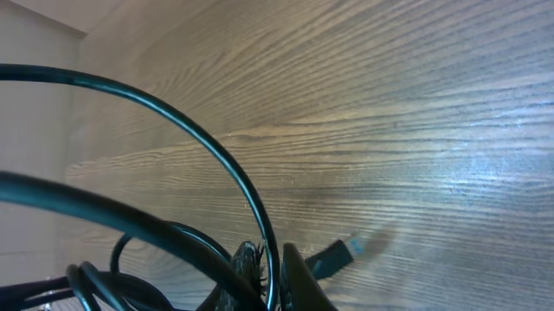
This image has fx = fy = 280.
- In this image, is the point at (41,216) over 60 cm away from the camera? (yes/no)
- yes
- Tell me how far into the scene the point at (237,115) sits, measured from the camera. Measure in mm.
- Looks like 364 mm.
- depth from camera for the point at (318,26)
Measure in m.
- I'd say 0.301 m.
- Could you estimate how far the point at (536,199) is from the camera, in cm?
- The depth is 18.1 cm.
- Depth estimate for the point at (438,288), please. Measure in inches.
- The camera is 8.2 in from the point at (438,288).
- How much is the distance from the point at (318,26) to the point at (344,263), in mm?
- About 242 mm.
